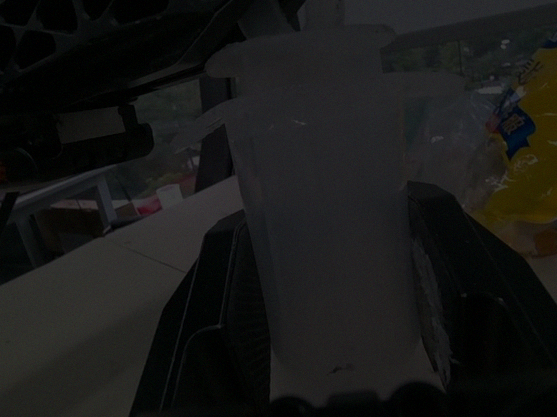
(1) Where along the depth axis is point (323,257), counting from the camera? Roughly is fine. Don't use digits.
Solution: eight centimetres
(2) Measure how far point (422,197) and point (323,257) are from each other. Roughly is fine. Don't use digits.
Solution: two centimetres
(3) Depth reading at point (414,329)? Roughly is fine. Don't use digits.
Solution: nine centimetres
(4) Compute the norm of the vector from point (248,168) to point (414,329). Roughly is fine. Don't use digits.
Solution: five centimetres
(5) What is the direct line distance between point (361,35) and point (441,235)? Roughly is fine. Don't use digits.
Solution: four centimetres
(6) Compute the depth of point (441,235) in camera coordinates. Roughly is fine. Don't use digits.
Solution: seven centimetres
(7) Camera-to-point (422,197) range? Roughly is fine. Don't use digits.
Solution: eight centimetres
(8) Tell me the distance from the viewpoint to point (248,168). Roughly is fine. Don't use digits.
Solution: eight centimetres
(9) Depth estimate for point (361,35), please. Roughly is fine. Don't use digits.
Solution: seven centimetres
